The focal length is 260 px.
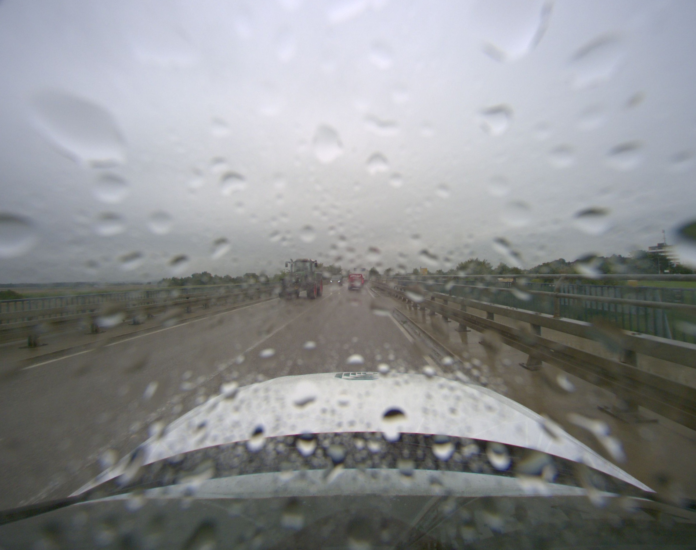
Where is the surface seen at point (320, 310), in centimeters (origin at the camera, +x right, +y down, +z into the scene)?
(-146, 161, 1161)

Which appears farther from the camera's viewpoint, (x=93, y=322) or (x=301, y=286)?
(x=301, y=286)

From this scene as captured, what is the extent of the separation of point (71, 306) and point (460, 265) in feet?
241

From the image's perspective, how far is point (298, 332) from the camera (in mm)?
6927

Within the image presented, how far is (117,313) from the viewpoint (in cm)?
758

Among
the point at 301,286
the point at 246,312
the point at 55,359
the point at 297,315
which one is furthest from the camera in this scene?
the point at 301,286

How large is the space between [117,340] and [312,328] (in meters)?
4.80

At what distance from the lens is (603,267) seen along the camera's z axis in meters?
49.7

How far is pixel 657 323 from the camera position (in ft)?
14.8

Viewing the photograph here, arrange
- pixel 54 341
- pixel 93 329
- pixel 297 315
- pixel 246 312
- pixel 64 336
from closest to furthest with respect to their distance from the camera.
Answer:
1. pixel 54 341
2. pixel 64 336
3. pixel 93 329
4. pixel 297 315
5. pixel 246 312

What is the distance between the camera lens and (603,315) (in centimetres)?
551

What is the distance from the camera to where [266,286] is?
2082 cm

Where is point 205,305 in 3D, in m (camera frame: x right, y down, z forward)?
(-7.07, 1.49, 12.46)

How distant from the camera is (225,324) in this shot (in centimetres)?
853

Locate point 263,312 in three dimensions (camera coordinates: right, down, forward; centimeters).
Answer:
(-382, 165, 1117)

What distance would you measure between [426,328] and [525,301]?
11.9ft

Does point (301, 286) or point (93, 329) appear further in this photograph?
point (301, 286)

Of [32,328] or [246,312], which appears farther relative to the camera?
[246,312]

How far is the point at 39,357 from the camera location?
5.10 m

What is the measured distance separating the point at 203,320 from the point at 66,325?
11.2 ft

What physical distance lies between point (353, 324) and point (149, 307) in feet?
22.5

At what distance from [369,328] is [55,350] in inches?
273

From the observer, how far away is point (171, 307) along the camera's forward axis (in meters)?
9.68
